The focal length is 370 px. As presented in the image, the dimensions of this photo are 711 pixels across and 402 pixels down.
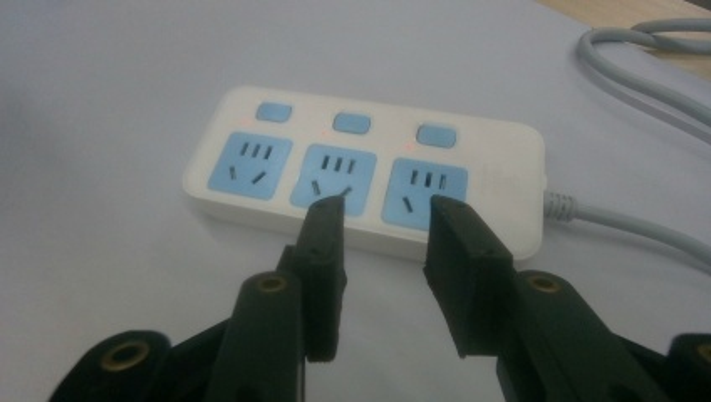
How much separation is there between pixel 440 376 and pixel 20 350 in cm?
19.7

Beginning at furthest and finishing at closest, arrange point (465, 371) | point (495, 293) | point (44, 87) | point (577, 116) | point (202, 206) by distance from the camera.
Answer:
point (44, 87), point (577, 116), point (202, 206), point (465, 371), point (495, 293)

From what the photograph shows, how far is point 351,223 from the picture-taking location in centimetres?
16.0

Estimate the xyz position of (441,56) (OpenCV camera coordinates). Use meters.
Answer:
(0.058, -0.096, 0.242)

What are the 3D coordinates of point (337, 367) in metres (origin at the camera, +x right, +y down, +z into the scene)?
(-0.008, 0.074, 0.162)

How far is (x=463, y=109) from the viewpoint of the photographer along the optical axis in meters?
0.221

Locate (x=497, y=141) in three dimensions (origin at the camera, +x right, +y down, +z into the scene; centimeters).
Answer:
(6.8, -2.8, 17.4)

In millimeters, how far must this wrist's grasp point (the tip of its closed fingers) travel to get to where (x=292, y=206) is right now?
64

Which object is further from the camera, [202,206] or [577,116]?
[577,116]

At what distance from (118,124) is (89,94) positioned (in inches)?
1.55

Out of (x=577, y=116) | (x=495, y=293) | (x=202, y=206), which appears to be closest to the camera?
(x=495, y=293)

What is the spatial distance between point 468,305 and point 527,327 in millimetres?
14

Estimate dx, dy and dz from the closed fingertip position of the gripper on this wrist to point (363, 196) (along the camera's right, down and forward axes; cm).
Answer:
(-0.5, -0.8, 5.2)

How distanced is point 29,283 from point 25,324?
0.069 feet

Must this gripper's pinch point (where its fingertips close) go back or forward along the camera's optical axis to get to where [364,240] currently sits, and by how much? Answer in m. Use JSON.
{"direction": "forward", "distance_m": 0.057}

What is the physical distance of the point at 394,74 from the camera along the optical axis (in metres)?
0.237

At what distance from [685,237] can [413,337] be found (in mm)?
133

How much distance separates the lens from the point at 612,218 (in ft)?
0.548

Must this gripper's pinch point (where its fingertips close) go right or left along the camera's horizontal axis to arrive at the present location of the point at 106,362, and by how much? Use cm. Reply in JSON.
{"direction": "left", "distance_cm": 4.7}

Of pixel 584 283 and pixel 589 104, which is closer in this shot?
pixel 584 283

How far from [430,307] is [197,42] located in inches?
9.46

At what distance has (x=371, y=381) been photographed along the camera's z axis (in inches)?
6.23

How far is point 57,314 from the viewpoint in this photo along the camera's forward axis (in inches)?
7.10

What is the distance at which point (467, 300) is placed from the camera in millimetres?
74

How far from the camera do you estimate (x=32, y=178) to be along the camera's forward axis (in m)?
0.218

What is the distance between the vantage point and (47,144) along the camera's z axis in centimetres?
22.9
